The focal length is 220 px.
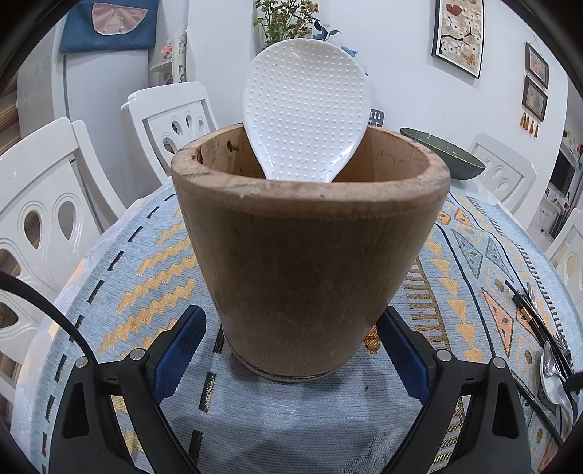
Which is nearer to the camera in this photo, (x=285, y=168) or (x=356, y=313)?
(x=356, y=313)

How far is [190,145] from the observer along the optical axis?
6.9cm

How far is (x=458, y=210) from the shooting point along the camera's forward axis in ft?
1.063

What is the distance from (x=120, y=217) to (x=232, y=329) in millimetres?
333

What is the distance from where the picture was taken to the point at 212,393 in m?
0.108

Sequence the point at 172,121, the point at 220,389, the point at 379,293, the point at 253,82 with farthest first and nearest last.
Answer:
the point at 172,121, the point at 220,389, the point at 253,82, the point at 379,293

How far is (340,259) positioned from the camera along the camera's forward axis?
0.049 m

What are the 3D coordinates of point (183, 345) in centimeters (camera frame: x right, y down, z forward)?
(-4.9, 4.5, 8.5)

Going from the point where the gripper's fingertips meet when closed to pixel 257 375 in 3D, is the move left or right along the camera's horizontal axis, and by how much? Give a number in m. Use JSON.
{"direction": "left", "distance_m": 0.021}

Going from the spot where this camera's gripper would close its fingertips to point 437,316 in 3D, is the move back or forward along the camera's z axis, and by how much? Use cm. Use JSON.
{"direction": "forward", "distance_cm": 2.7}

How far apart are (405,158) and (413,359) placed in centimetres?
8.4

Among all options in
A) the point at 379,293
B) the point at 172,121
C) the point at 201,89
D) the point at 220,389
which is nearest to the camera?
the point at 379,293

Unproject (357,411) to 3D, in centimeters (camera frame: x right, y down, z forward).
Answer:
(4.0, 10.0, 10.5)

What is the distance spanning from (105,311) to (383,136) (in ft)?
0.751

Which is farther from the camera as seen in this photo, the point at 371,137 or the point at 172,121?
the point at 172,121

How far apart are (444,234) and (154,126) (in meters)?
0.534

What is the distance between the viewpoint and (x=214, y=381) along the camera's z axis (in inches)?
4.54

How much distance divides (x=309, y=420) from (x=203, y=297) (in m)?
0.117

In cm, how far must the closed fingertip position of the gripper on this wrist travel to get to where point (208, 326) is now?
6.4

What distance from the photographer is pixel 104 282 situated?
0.501ft

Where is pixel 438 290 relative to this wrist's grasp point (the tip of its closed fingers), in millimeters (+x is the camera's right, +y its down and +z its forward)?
(141, 8, 49)

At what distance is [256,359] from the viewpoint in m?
0.102

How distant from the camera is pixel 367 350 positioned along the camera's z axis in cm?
13.8

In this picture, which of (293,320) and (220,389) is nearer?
(293,320)

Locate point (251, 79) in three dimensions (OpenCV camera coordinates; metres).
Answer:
(-0.020, -0.082, 0.087)

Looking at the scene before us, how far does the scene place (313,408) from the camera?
10.7 centimetres

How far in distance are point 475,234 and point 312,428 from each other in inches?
12.96
